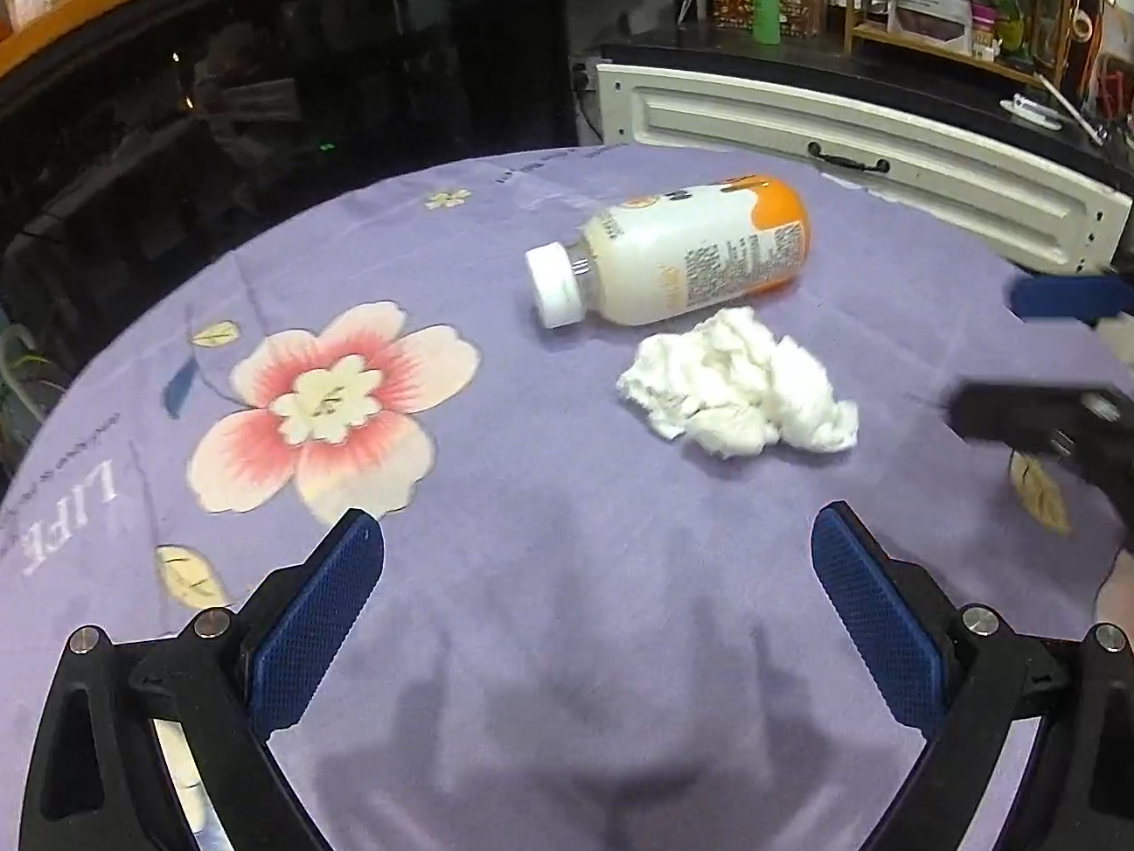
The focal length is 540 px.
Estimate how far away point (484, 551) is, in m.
0.187
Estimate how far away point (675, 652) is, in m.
0.154
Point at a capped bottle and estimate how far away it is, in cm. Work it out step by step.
Position in the image: (675, 261)
Endpoints: (654, 194), (684, 314)
Span in the image = sqrt((684 - 654)^2 + (314 - 194)^2) = 124 px
Actual span: about 5.9 cm
Distance from the camera = focal length * actual span / span in the image = 540 * 5.9 / 124 = 25.7 cm
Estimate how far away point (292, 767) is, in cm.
12.1
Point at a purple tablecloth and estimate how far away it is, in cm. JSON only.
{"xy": [509, 603], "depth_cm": 17.2}
